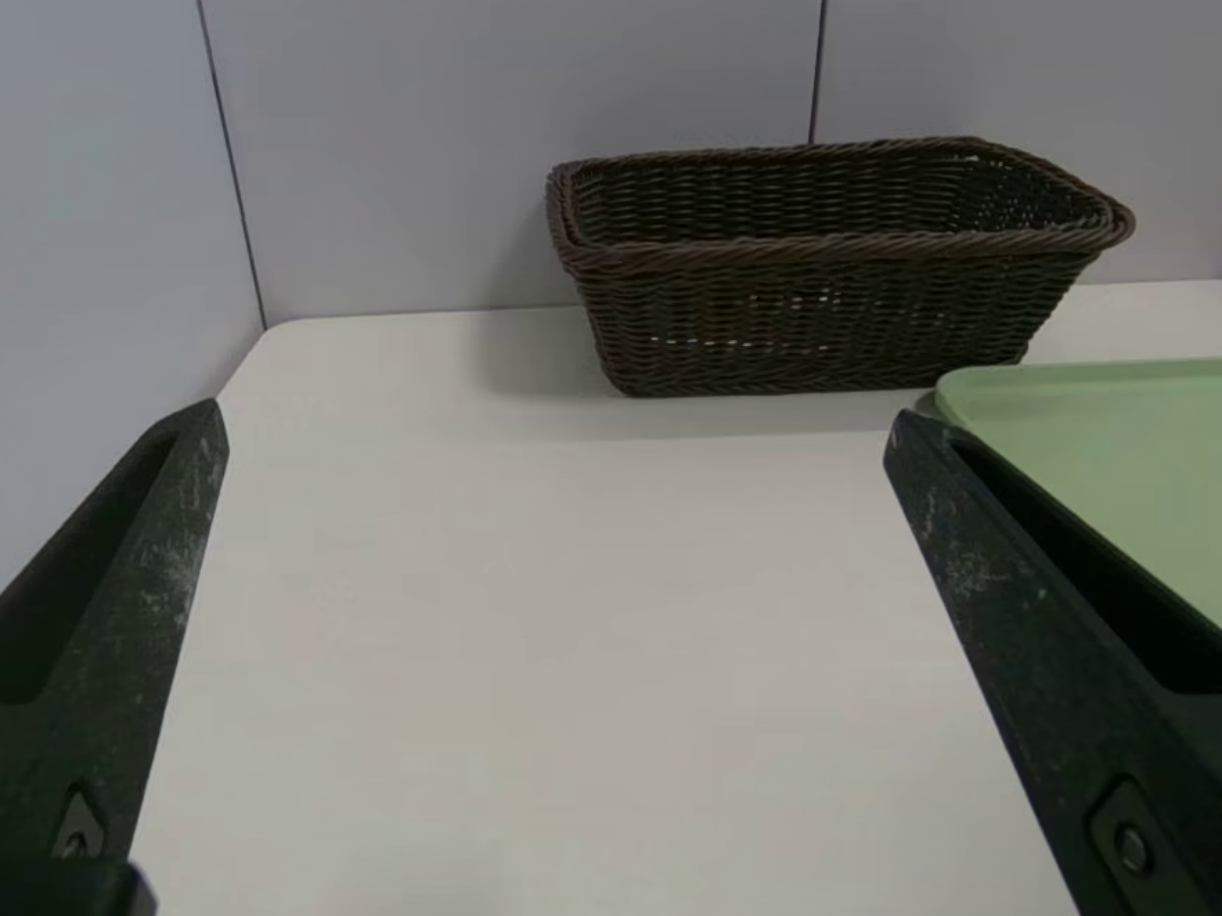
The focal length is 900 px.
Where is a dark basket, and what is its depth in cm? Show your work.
Pixel: (824, 300)
Edges: (573, 281), (1103, 253)
Apparent size = √((1103 - 573)² + (281 - 253)²) = 531 px
True size ≈ 25.8 cm
Distance from the camera = focal length × true size / apparent size = 900 × 25.8 / 531 = 43.7 cm
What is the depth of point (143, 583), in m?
0.091
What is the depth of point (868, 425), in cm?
47.8
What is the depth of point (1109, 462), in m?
0.425
